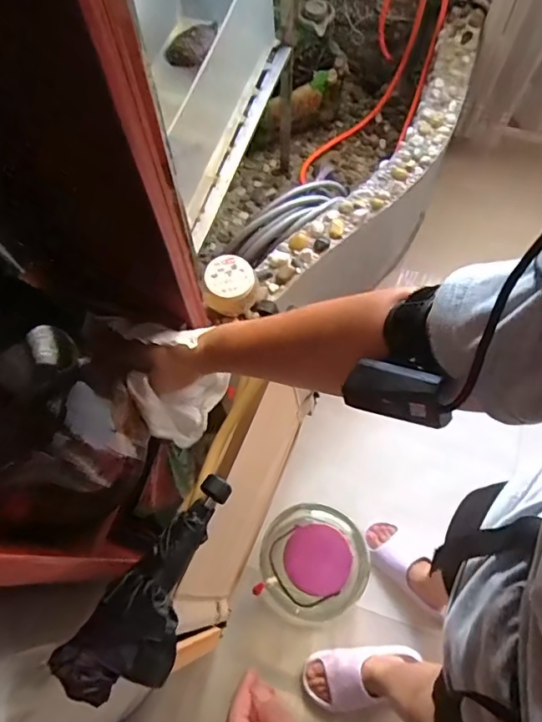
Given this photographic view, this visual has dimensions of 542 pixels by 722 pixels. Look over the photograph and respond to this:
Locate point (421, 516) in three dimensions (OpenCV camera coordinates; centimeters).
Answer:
(36.7, 37.9, 115.6)

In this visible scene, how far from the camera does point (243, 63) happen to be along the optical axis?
1.30m

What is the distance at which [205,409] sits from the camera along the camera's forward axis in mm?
535

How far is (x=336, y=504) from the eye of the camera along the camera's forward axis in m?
1.21

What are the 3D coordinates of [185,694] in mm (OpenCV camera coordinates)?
(-185, 723, 1023)

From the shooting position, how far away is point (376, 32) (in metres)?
1.61

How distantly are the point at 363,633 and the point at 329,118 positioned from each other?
1.59 meters

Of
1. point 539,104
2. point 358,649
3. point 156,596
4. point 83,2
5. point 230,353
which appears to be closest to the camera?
point 83,2

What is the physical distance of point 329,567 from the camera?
33.01 inches

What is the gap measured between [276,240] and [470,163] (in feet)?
2.76

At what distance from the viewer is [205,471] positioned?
0.62m

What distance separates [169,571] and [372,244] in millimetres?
1170

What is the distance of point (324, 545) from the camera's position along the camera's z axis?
0.86m

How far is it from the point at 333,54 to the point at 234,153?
0.77 m

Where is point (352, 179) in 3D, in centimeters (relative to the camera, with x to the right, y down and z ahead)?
(27.1, -61.1, 159.4)

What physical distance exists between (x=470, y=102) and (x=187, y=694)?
1918mm

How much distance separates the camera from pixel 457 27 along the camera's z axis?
4.617 ft

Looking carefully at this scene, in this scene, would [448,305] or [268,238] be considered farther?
[268,238]

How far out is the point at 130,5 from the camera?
0.53 meters

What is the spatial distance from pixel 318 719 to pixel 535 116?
74.52 inches

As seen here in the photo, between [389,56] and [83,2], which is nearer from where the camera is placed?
[83,2]

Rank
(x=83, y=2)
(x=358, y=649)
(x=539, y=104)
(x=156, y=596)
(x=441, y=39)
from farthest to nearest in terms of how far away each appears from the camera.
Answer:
(x=539, y=104) > (x=441, y=39) > (x=358, y=649) > (x=156, y=596) > (x=83, y=2)
